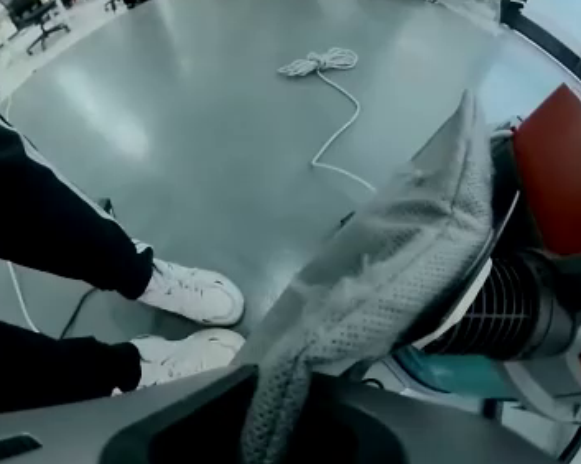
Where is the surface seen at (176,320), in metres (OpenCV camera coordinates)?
(-0.217, 0.171, 0.435)

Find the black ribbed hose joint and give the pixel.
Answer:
[542,288]

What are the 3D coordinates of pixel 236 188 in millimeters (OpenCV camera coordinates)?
(-125, -102, 568)

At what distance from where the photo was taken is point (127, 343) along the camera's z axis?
0.331m

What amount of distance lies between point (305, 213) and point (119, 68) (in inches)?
41.89

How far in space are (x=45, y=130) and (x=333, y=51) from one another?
3.784 feet

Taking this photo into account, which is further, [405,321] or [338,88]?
[338,88]

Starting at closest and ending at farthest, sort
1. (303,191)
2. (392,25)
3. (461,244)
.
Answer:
(461,244)
(303,191)
(392,25)

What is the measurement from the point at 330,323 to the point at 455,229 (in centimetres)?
6.7

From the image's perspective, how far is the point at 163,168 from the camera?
592 mm

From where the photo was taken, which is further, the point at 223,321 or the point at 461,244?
the point at 223,321

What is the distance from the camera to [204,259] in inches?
19.44

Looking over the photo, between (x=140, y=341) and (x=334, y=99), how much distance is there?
0.792 metres

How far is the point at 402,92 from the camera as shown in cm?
75.0

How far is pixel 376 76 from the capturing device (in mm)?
782

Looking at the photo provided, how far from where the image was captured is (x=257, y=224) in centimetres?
53.0

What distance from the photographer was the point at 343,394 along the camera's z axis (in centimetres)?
7.4

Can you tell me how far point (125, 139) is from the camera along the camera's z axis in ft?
2.112
